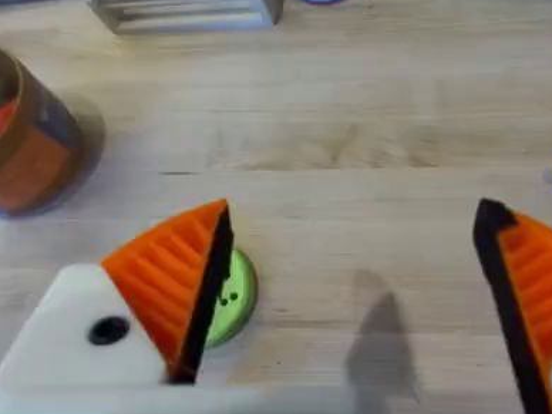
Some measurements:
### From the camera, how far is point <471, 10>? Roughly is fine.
47 centimetres

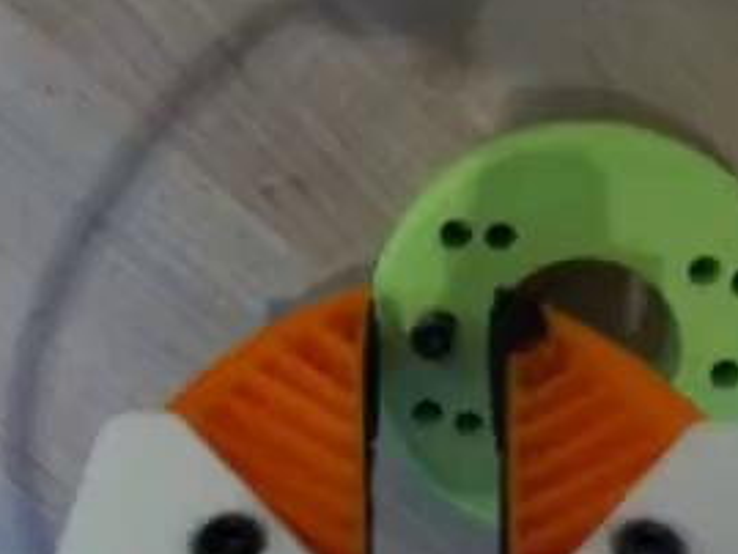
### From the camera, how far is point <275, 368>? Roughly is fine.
18 centimetres

